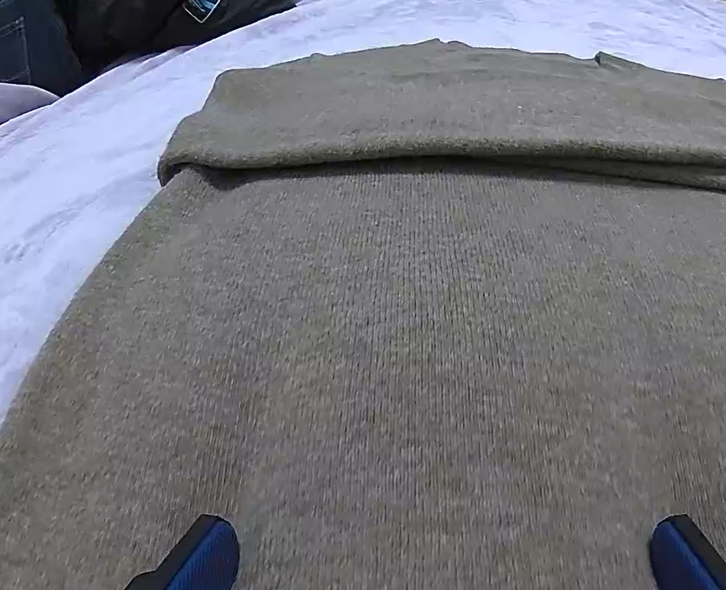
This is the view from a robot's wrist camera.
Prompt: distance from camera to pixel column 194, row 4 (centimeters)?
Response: About 51.6 cm.

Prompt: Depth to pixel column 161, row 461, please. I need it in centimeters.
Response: Maybe 10.6 cm.

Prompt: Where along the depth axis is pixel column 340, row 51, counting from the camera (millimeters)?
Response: 398 mm from the camera.

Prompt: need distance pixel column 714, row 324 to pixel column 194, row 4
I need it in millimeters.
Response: I get 629 mm.

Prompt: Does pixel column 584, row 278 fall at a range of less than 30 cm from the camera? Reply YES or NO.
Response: YES.

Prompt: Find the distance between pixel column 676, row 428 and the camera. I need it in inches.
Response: 3.7 in from the camera.

